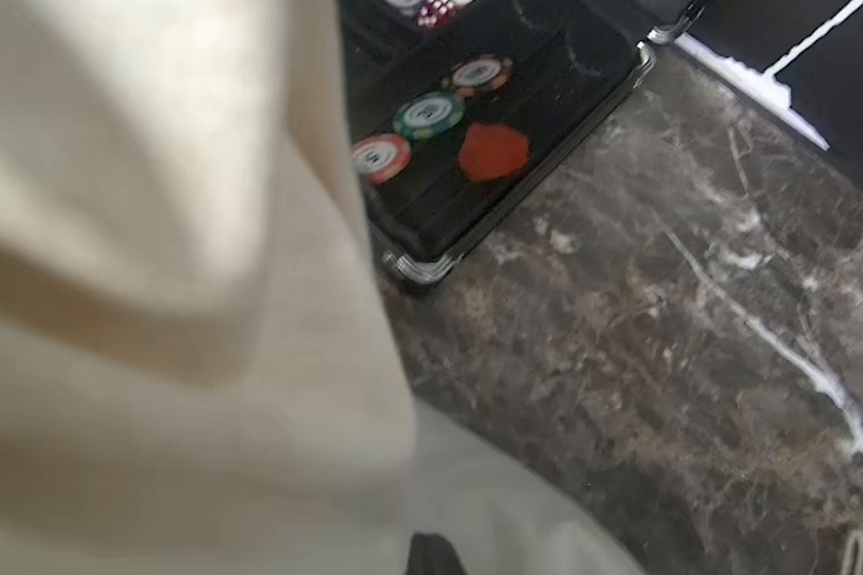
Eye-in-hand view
* **lateral correction for the black case at (559, 17):** right
* **remaining stroke from the gripper tips to the black case at (559, 17) (millimetres):** 314
* **the black case at (559, 17) vertical misalignment, end effector frame (millimetres; count up as positive):** 33
